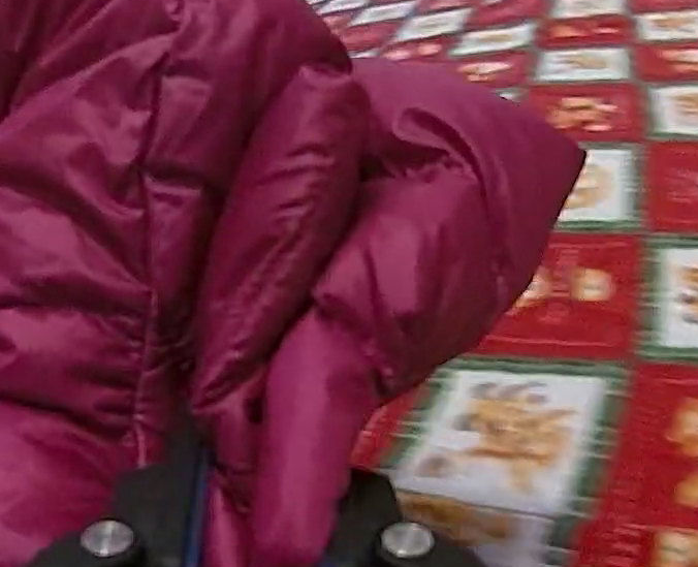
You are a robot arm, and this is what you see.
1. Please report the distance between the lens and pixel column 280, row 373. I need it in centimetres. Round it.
Depth: 10 cm.
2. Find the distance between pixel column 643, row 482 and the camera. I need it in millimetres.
Around 222 mm.
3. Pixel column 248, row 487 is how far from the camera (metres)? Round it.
Roughly 0.10 m.
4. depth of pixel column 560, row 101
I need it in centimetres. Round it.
Approximately 46 cm.
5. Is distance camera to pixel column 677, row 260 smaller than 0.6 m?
yep
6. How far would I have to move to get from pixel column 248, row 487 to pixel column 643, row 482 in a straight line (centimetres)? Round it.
That's roughly 19 cm.
